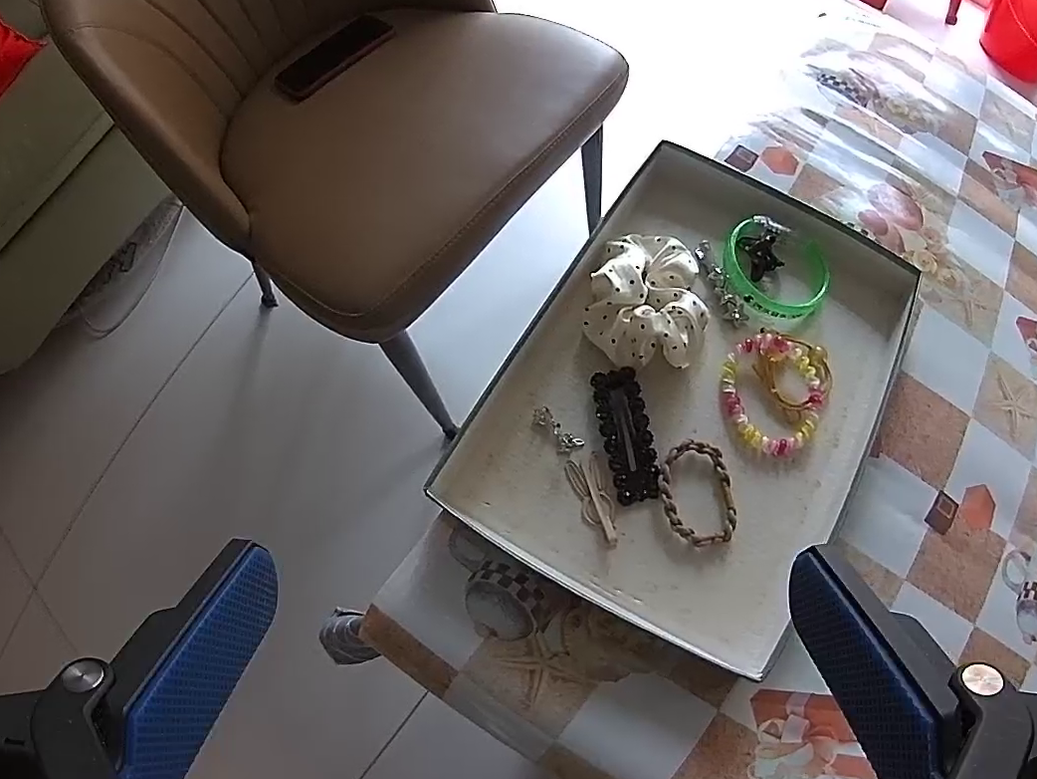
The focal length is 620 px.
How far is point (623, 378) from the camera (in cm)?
36.6
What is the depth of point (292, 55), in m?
0.738
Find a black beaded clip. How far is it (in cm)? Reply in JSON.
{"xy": [619, 400], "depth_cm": 36.1}
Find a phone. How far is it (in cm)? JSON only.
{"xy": [359, 36], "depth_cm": 72.1}
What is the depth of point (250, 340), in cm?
107.1
